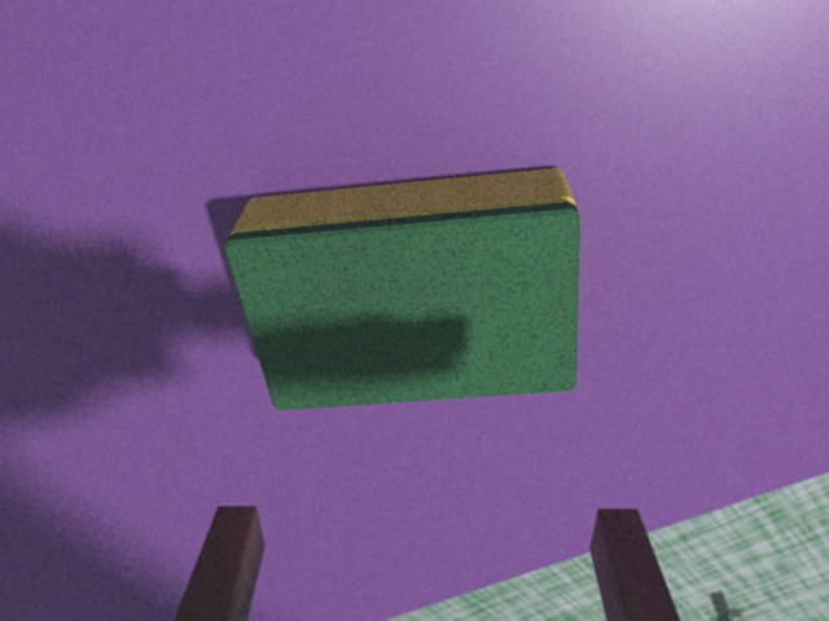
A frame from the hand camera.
Q: how much distance between gripper fingers and the sponge at (412,290)
A: 68 mm.
Q: Is pixel (710,312) positioned to the left or right of the gripper in this frame?
A: Right.
Q: Whether pixel (0,597) is to the gripper's right. True or false?
A: False.
